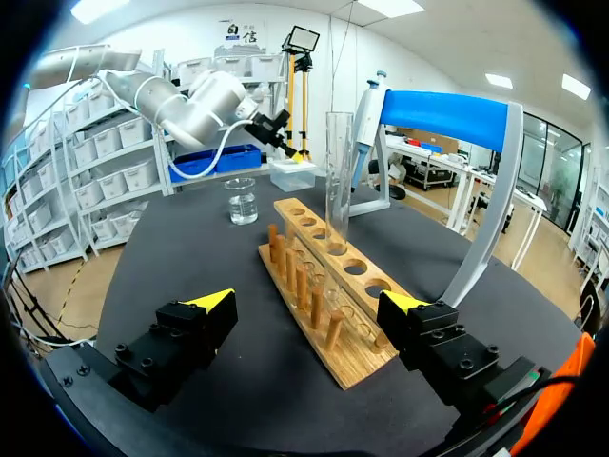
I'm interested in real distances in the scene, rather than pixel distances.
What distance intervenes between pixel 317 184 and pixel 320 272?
0.40m

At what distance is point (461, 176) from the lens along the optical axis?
129.4 centimetres

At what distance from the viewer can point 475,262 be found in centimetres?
16.5

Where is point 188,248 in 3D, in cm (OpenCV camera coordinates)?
(-22.3, 4.8, 32.5)

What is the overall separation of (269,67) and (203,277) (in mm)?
1839

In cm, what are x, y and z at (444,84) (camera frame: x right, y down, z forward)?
(316.7, -320.8, 300.7)

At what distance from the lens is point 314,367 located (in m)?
0.16

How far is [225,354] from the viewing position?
0.539 ft

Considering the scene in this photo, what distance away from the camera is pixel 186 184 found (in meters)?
1.80

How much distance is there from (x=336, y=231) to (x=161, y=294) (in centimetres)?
26.4

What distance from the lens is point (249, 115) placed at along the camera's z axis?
0.44 meters

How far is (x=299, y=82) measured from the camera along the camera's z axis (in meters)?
1.95

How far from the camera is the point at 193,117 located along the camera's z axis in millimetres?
318

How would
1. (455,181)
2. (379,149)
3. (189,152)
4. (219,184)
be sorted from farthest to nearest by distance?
(455,181) → (189,152) → (219,184) → (379,149)

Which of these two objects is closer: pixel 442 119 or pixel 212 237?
pixel 442 119

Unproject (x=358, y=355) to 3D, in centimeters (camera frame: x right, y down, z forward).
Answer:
(4.7, 12.7, 15.6)

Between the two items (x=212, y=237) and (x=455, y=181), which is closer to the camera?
(x=212, y=237)

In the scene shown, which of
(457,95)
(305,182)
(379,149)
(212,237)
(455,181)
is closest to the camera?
(457,95)

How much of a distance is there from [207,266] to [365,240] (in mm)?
275

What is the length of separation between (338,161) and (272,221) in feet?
0.96

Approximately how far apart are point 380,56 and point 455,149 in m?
2.02

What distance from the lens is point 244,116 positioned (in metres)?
0.44

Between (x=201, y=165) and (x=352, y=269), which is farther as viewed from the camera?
(x=201, y=165)
